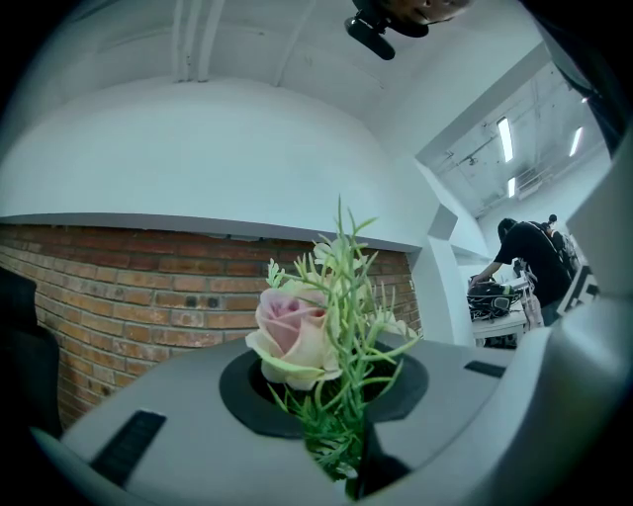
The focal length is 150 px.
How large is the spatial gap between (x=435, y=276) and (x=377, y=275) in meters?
0.381

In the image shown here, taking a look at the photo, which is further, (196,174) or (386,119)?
(386,119)

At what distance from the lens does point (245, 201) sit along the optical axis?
0.439 metres

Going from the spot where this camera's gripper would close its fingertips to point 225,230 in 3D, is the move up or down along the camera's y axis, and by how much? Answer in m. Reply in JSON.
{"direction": "up", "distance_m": 0.119}

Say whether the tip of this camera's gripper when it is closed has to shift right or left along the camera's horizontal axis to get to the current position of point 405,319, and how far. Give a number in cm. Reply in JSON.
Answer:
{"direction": "right", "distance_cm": 47.2}

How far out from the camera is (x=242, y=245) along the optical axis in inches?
20.36

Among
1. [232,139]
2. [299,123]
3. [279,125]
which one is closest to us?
[232,139]

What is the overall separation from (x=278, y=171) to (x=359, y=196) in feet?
1.329

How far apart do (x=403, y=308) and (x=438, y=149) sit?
128.6 cm

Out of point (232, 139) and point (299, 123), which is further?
point (299, 123)

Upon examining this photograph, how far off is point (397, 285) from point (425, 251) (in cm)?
28.8

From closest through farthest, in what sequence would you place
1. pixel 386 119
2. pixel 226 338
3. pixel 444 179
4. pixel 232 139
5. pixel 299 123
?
pixel 226 338
pixel 232 139
pixel 299 123
pixel 386 119
pixel 444 179

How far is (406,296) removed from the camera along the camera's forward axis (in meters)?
0.797

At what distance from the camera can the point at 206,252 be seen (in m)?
0.448

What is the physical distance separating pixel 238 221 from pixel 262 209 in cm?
8.7

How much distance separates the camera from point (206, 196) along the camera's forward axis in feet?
1.258

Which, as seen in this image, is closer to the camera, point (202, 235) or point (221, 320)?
point (221, 320)

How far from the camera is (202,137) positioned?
1.467ft

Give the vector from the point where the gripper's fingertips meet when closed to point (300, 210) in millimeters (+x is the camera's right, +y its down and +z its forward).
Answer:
(-75, -195, 408)

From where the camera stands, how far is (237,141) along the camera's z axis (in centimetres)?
51.8

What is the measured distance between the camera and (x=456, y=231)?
4.436 feet

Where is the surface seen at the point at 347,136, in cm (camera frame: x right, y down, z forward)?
(22.6, -90.7, 100.9)

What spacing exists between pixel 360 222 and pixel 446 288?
660mm

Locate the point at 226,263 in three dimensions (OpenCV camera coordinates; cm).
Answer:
(-32.0, 4.4, 47.1)

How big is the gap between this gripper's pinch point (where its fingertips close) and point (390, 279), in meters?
0.790

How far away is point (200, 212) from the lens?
360mm

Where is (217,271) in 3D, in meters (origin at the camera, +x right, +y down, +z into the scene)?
(-0.344, 0.069, 0.446)
